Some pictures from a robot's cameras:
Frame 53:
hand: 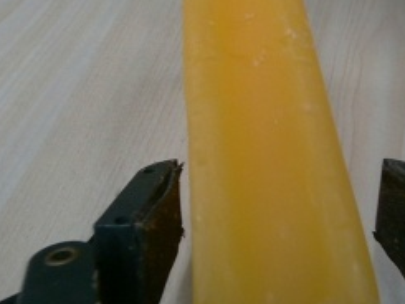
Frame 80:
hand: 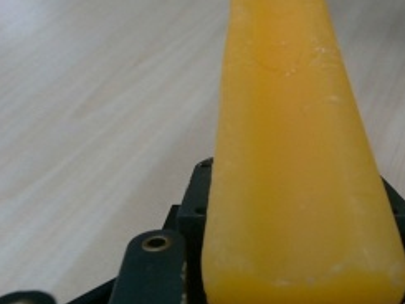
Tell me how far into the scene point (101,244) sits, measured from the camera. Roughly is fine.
Maybe 173 mm.
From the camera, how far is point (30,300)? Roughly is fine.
65 mm.
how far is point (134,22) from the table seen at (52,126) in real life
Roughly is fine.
About 114 mm.
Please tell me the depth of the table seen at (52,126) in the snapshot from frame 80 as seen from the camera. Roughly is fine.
Estimated at 229 mm.
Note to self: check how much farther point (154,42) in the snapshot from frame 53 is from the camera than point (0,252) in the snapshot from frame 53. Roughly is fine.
by 44 mm
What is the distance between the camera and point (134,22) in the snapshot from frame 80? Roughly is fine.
Close to 294 mm.
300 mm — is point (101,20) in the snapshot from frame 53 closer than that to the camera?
Yes.
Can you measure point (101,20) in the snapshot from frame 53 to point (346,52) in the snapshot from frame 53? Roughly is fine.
Somewhere around 126 mm.
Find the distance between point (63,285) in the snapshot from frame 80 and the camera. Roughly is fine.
Looks like 163 mm.
